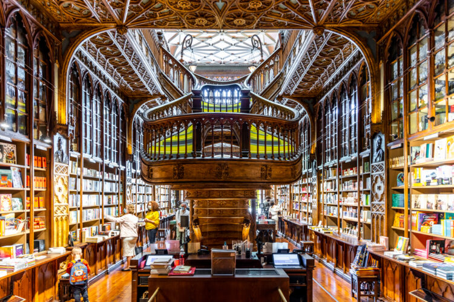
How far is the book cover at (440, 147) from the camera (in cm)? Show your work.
Edge pixels: (440, 139), (440, 160)
Physical span ≈ 24.5 cm
Span in the image = 160 − 139 = 21 px
Focal length ≈ 380 px
Depth = focal length × physical span ÷ span in the image = 380 × 24.5 ÷ 21 = 443.3 cm
